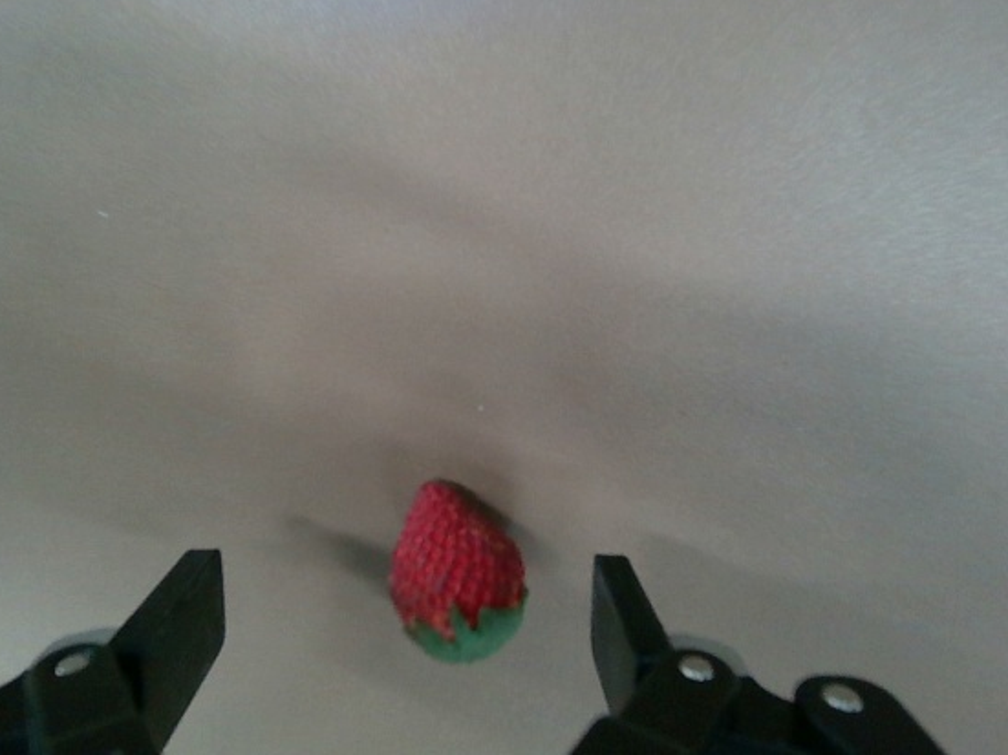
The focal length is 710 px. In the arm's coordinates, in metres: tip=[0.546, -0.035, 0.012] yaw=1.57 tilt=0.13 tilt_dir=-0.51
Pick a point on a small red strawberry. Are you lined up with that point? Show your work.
Small red strawberry: pixel (458, 567)
Spot straight below the gripper: (413, 576)
Gap right in the image ≈ 0.011 m
Gap up in the image ≈ 0.009 m
Image right, in the arm's axes = (cos(yaw), sin(yaw)) = (cos(1.57), sin(1.57)) = (0.001, 1.000)
Image up, in the arm's axes = (-sin(yaw), cos(yaw)) = (-1.000, 0.001)
Move = gap right * image right + gap up * image up = 0.011 * (0.001, 1.000) + 0.009 * (-1.000, 0.001) = (-0.009, 0.011) m
Goal = tip + move = (0.546, -0.035) + (-0.009, 0.011) = (0.537, -0.024) m
Distance to move = sqrt((-0.009)^2 + 0.011^2) = 0.014 m
Lined up (within 0.02 m)? 0.014 < 0.02, so yes
